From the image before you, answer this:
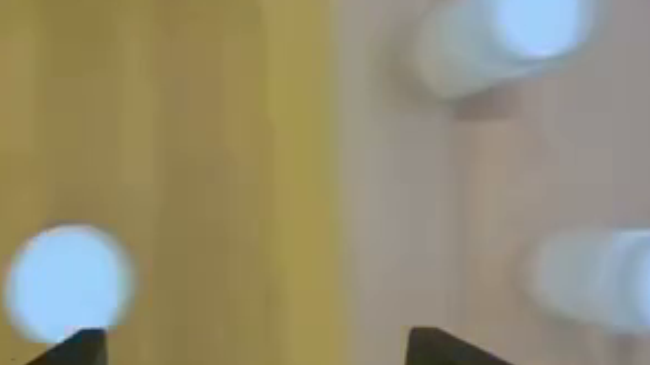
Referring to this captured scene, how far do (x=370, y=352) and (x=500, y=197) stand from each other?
0.292ft

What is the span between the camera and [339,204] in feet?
1.034

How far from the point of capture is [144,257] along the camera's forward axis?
29.0 cm

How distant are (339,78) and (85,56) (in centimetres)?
10.8

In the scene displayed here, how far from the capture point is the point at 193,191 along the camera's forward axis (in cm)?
29.8

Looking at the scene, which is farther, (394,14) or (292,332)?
(394,14)

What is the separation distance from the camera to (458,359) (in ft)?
0.313

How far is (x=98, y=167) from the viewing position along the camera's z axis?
288 millimetres

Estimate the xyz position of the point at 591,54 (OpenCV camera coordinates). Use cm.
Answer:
(11.5, -5.6, 35.1)

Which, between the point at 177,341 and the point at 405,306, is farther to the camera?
the point at 405,306

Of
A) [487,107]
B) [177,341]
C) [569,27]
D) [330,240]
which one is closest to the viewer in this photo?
[569,27]

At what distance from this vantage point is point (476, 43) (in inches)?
10.77

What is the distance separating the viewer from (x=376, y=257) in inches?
12.52

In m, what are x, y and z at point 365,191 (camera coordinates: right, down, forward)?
(0.016, 0.004, 0.319)

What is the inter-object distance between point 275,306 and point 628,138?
0.581 feet

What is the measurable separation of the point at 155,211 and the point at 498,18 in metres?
0.147

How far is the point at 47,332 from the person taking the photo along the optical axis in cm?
21.1

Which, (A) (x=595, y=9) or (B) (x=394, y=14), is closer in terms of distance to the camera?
(B) (x=394, y=14)

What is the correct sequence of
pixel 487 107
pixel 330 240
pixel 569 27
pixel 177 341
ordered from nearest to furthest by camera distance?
pixel 569 27 < pixel 177 341 < pixel 330 240 < pixel 487 107

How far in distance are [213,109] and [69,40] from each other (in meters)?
0.066

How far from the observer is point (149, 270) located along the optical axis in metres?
0.291

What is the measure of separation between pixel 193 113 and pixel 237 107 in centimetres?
1.9

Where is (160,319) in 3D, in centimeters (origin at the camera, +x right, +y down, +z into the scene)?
(-6.8, 5.7, 29.0)
